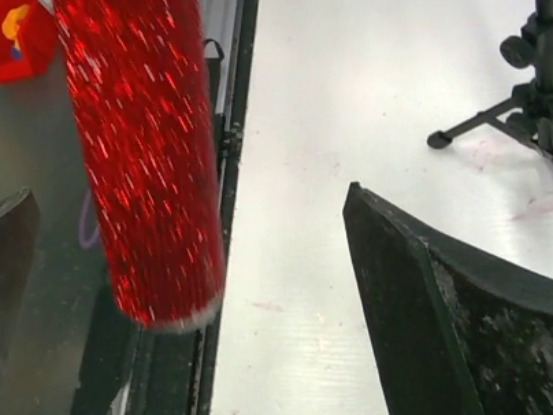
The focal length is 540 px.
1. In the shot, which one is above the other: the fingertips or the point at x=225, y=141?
the point at x=225, y=141
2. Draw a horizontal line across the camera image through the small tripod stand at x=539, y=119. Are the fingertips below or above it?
below
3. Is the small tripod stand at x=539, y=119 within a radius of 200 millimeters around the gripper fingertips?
no
